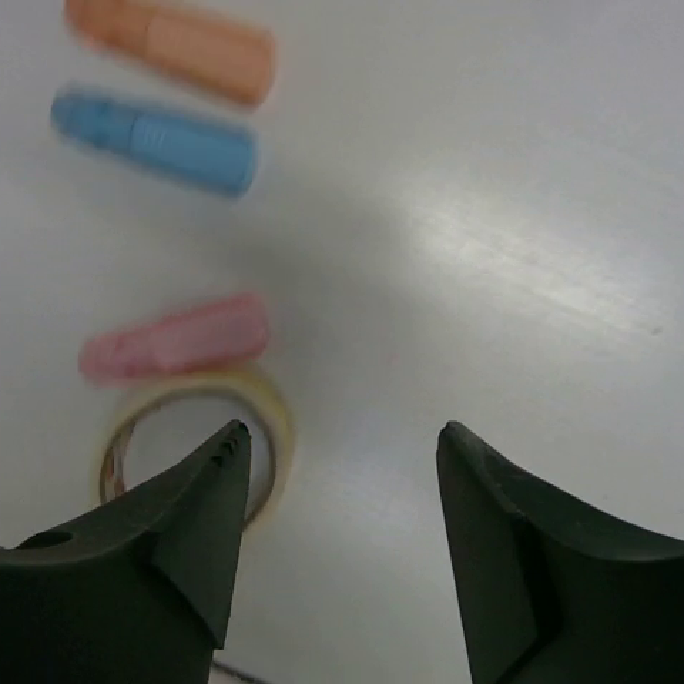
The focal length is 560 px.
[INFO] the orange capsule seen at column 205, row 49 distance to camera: 213 millimetres
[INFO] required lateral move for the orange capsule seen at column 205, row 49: left
